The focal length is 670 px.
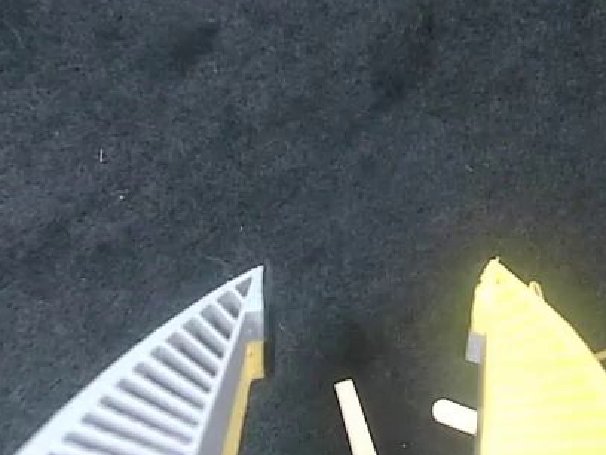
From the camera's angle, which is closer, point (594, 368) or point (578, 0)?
point (594, 368)

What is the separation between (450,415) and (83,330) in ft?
0.291

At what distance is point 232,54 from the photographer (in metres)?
0.172

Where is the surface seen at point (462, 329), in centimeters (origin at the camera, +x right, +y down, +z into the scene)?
(4.0, 2.5, 16.8)

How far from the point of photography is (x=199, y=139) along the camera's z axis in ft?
0.552

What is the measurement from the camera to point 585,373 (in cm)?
10.1

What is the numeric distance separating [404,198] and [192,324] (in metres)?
0.077

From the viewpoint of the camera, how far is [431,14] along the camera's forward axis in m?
0.179

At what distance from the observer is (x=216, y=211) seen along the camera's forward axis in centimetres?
16.6

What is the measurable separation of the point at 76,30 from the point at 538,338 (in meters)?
0.130

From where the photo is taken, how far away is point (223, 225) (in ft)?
0.545

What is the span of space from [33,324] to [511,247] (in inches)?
4.60

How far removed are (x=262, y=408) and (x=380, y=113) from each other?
0.079m

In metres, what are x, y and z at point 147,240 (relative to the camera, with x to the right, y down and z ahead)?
(-0.037, 0.003, 0.164)

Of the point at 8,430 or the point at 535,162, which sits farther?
the point at 535,162

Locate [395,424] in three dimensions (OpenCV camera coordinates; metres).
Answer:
(0.022, 0.047, 0.164)

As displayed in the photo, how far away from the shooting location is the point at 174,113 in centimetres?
16.9

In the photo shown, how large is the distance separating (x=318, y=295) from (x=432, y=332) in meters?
0.030

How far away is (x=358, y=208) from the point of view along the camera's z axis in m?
0.170

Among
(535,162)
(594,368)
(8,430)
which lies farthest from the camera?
(535,162)

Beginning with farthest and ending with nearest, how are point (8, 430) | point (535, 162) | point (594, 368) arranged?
point (535, 162) > point (8, 430) > point (594, 368)

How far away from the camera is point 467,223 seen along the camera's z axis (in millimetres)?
172

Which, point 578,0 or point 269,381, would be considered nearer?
point 269,381
